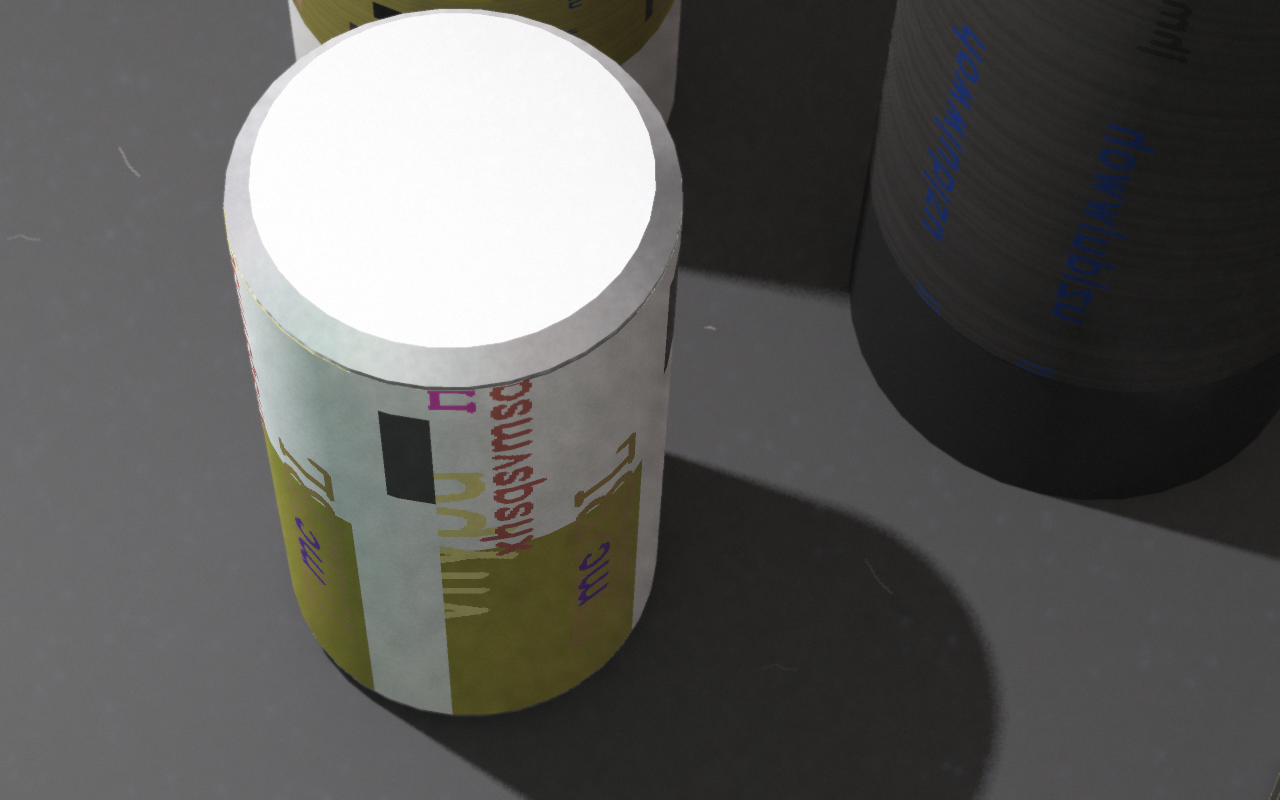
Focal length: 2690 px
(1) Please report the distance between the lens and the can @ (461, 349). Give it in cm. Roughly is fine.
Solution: around 37 centimetres
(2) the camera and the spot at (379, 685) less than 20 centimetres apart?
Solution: no
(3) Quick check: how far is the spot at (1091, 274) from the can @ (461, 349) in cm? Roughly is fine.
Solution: around 12 centimetres
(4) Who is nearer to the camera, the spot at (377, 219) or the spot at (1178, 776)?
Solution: the spot at (377, 219)
